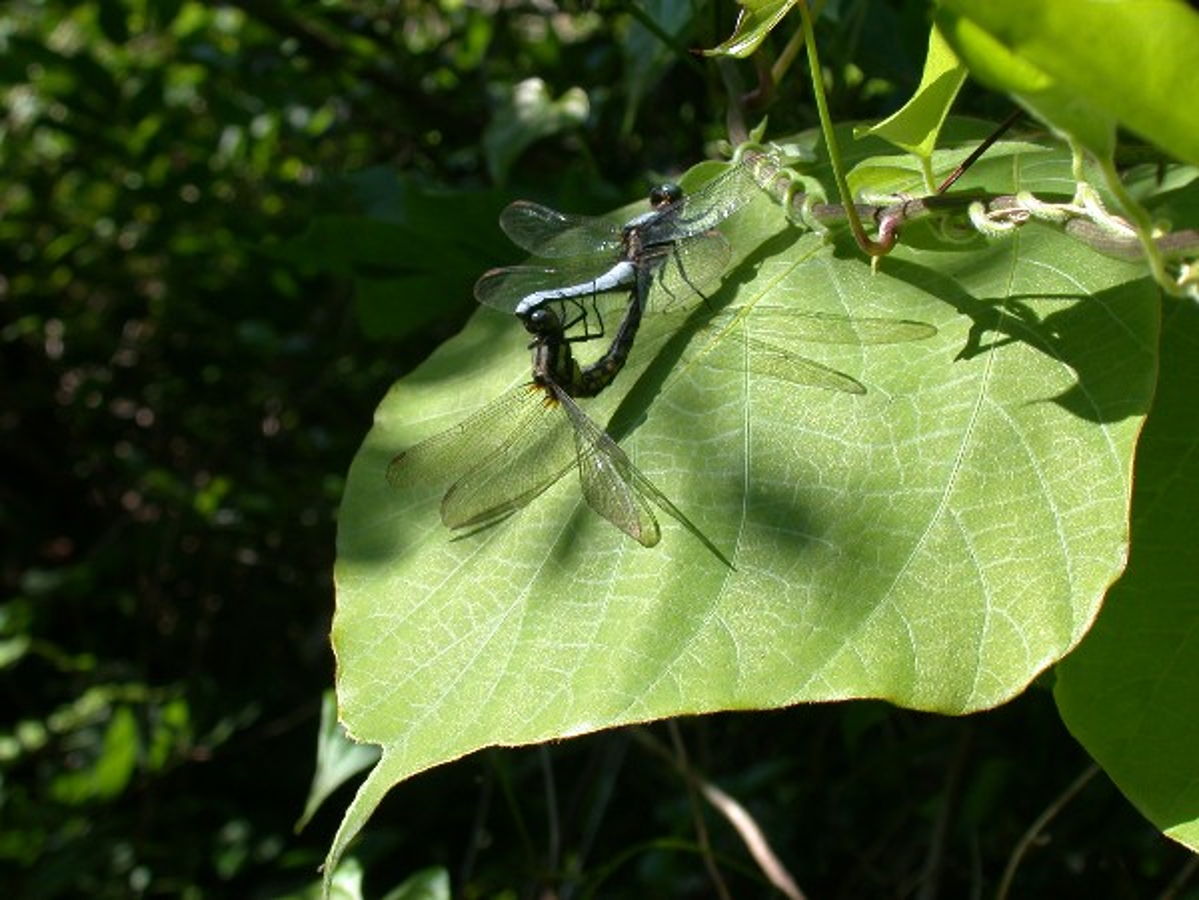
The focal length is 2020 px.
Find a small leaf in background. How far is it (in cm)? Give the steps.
Position in the image: (924, 103)
Endpoints: (900, 149), (952, 49)
Size in the image = sqrt((952 - 900)^2 + (149 - 49)^2) = 113 px
Actual size: about 2.0 cm
Distance = focal length * actual size / size in the image = 2020 * 2.0 / 113 = 35.8 cm
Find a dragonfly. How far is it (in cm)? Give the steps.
Position in the image: (544, 443)
Endpoints: (388, 467), (616, 443)
Size in the image = sqrt((616 - 388)^2 + (467 - 443)^2) = 229 px
Actual size: about 4.7 cm
Distance = focal length * actual size / size in the image = 2020 * 4.7 / 229 = 41.5 cm
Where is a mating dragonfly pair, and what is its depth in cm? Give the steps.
Position in the image: (580, 315)
Endpoints: (444, 523), (760, 159)
Size in the image = sqrt((760 - 444)^2 + (523 - 159)^2) = 482 px
Actual size: about 10.1 cm
Distance = focal length * actual size / size in the image = 2020 * 10.1 / 482 = 42.3 cm
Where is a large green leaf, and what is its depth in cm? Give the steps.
Position in the image: (786, 489)
Endpoints: (342, 663), (1152, 363)
Size in the image = sqrt((1152 - 342)^2 + (663 - 363)^2) = 864 px
Actual size: about 16.0 cm
Distance = focal length * actual size / size in the image = 2020 * 16.0 / 864 = 37.4 cm
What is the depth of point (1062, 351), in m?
0.37
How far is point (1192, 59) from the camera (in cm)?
28.7
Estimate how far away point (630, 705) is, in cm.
36.0
